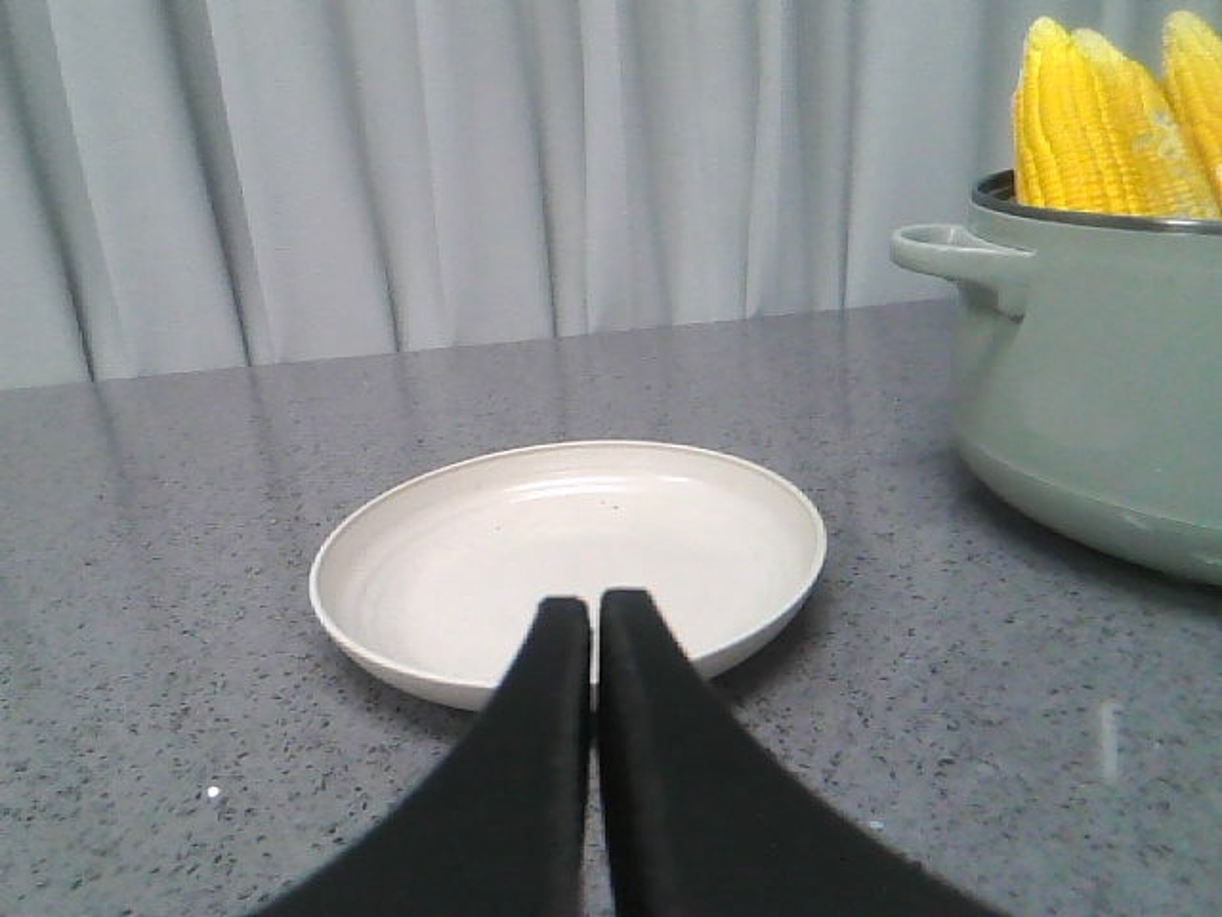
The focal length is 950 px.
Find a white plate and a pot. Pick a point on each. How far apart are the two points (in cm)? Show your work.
White plate: pixel (430, 581), depth ≈ 38.5 cm
Pot: pixel (1089, 348), depth ≈ 33.0 cm
Difference across the image ≈ 25.2 cm
Depth difference = 38.5 - 33.0 = 5.5 cm
Straight-line distance = √(difference across the image² + depth difference²) = √(25.2² + 5.5²) = 25.8 cm
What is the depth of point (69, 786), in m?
0.300
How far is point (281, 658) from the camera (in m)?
0.358
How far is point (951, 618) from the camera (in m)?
0.346
